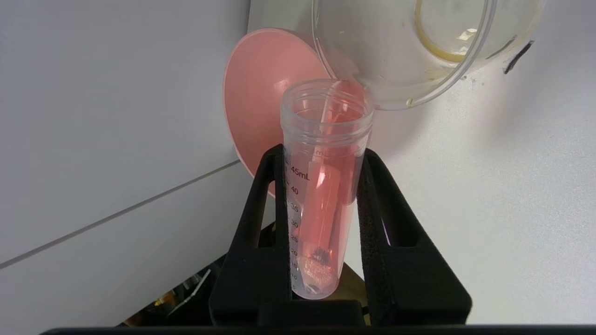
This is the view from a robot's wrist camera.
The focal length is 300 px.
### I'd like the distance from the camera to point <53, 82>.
approx. 23.5 cm

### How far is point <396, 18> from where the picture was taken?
approx. 22.3 cm

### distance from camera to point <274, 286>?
approx. 7.0 cm

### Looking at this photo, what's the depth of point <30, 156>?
approx. 25.5 cm

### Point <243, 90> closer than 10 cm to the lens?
no

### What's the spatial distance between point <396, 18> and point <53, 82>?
approx. 27.1 cm

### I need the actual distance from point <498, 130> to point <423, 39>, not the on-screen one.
approx. 8.3 cm

